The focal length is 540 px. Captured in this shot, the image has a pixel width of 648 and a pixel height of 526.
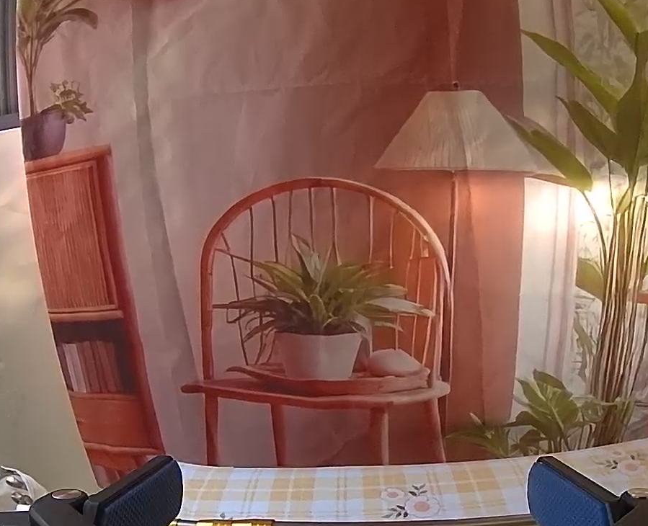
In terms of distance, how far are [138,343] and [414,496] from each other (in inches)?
22.92

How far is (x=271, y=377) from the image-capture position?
0.911 m

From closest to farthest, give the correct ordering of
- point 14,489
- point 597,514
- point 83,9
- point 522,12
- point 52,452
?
point 597,514 < point 14,489 < point 522,12 < point 83,9 < point 52,452

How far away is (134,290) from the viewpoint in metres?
0.899

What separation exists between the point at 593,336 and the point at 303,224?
0.509 meters

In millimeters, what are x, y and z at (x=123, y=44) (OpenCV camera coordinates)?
(-330, -369, 801)

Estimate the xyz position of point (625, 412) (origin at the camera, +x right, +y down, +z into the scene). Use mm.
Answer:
(532, 251, 821)

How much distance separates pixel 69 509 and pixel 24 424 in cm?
127.1

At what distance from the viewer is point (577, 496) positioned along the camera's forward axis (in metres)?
0.099

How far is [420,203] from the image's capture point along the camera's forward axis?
0.805 meters

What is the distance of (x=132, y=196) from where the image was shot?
0.859m

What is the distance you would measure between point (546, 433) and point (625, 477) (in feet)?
1.133

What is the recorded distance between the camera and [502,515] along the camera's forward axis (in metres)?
0.497

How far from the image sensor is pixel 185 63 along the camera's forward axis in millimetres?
798

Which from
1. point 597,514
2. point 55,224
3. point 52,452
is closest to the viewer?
point 597,514

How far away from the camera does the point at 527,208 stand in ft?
2.568

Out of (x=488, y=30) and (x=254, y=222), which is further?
(x=254, y=222)

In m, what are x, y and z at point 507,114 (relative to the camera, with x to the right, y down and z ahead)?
(0.267, -0.226, 0.752)

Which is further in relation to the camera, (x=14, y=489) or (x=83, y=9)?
(x=83, y=9)

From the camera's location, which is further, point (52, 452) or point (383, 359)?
point (52, 452)

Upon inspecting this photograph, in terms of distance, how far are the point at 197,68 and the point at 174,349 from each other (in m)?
0.475

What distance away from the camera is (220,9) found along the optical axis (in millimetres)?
772

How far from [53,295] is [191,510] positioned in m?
0.568
